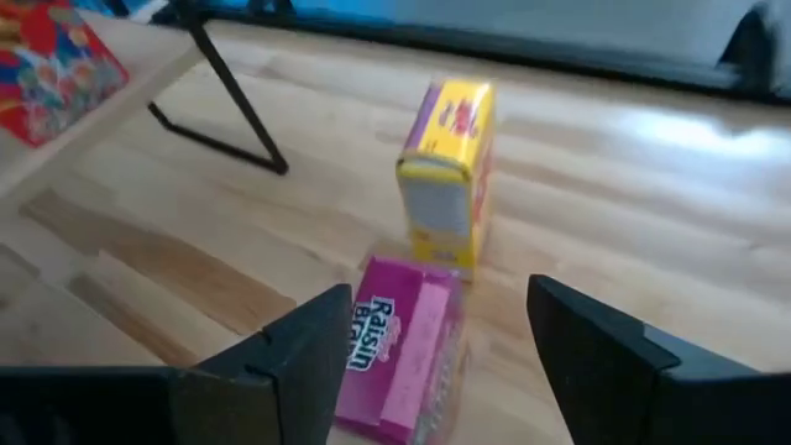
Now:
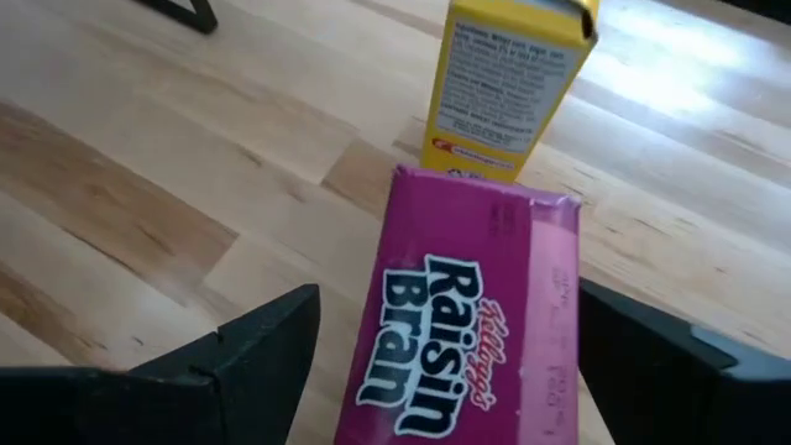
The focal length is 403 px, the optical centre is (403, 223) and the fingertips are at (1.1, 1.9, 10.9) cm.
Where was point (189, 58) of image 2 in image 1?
[272, 193]
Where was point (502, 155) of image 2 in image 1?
[457, 240]
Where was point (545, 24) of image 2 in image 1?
[445, 176]
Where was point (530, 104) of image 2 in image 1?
[455, 212]
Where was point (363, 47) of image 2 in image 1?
[384, 171]
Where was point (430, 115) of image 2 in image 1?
[410, 221]
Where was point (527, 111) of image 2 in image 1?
[456, 216]
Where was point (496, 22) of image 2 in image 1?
[420, 178]
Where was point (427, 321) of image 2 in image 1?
[367, 324]
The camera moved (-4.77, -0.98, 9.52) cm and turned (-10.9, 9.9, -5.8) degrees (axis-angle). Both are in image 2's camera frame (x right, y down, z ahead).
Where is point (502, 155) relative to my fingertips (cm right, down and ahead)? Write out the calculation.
Same point in image 1: (457, 240)
Lens distortion: small
Without the rotation = (457, 240) rotated by (10.9, -9.9, 5.8) degrees = (389, 165)
Shift in x = 389 - 502 = -113 px
Pixels from centre = 389 - 403 = -14 px
Depth = (focal length * move right - pixels from centre * move ahead) / shift = (403 * (-4.77) - (-14) * 9.52) / (-113) = (-1922.31 - (-133.28)) / (-113) = -1789.03 / (-113) = 15.8 cm
Right of the camera = (x - centre x) * depth / focal length = (502 - 403) * 15.8 / 403 = 3.9 cm
Down from the camera = (y - centre y) * depth / focal length = (155 - 223) * 15.8 / 403 = -2.7 cm
Offset = (right, down, depth) - fingertips = (3.9, -2.7, 15.8) - (1.1, 1.9, 10.9) = (2.8, -4.6, 4.9) cm
Would closing now pinch that exact spot? no
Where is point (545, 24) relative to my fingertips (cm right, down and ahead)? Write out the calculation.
Same point in image 1: (445, 176)
Lens distortion: small
Without the rotation = (445, 176) rotated by (10.9, -9.9, 5.8) degrees = (384, 97)
Shift in x = 384 - 545 = -161 px
Pixels from centre = 384 - 403 = -19 px
Depth = (focal length * move right - pixels from centre * move ahead) / shift = (403 * (-4.77) - (-19) * 9.52) / (-161) = (-1922.31 - (-180.88)) / (-161) = -1741.43 / (-161) = 10.8 cm
Right of the camera = (x - centre x) * depth / focal length = (545 - 403) * 10.8 / 403 = 3.8 cm
Down from the camera = (y - centre y) * depth / focal length = (24 - 223) * 10.8 / 403 = -5.3 cm
Offset = (right, down, depth) - fingertips = (3.8, -5.3, 10.8) - (1.1, 1.9, 10.9) = (2.7, -7.2, -0.1) cm
Would closing now pinch that exact spot? no
